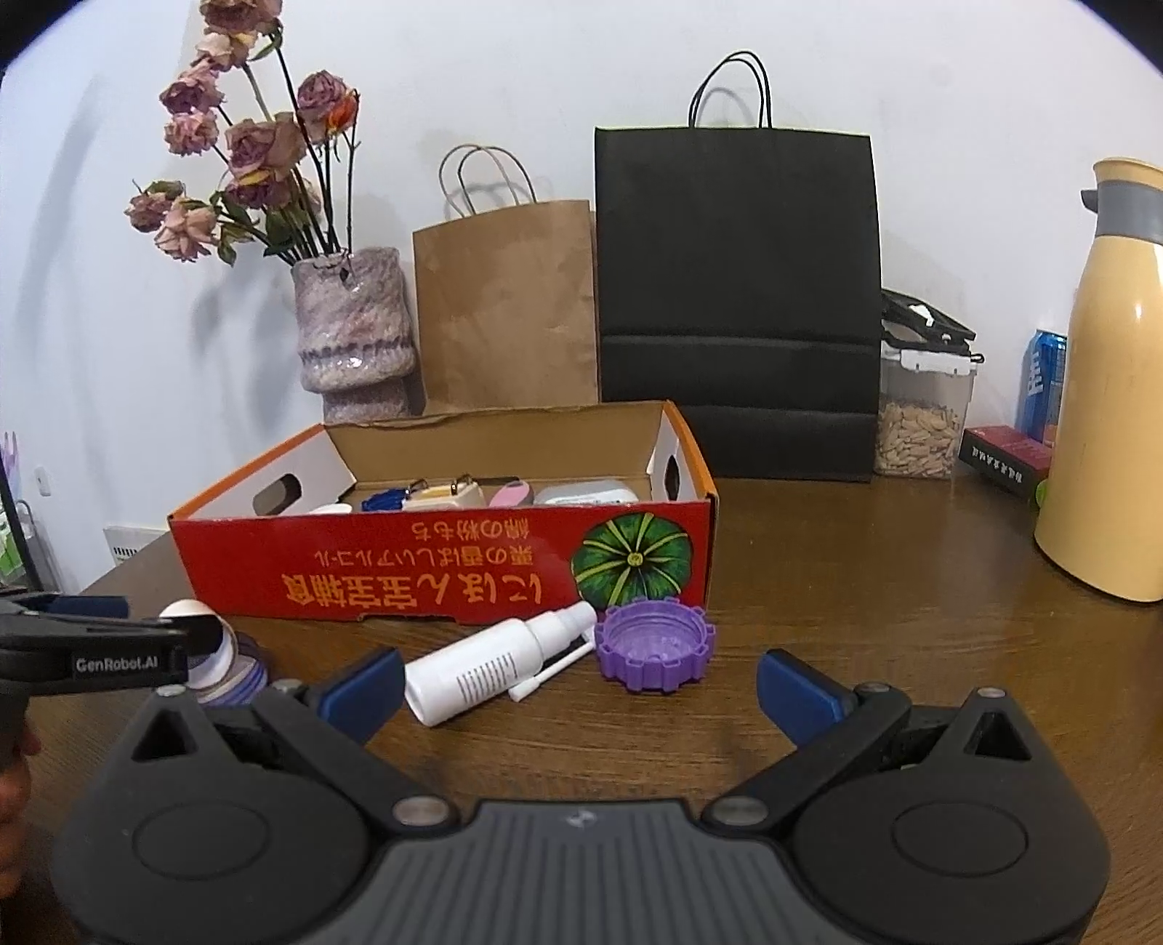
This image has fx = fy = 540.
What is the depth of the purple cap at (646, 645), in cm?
24.1
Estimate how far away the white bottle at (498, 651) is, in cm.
24.5
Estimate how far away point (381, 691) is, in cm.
11.2
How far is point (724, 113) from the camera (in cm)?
44.1
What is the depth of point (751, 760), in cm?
19.4
